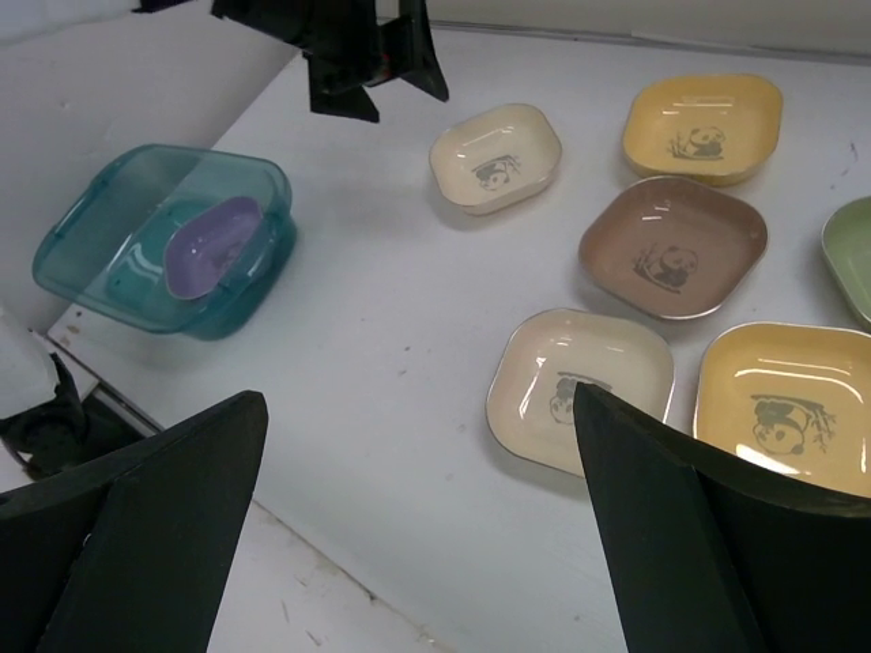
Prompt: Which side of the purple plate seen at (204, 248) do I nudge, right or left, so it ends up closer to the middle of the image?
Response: Left.

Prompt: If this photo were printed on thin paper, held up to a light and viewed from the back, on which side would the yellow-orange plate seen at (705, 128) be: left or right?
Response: Left.

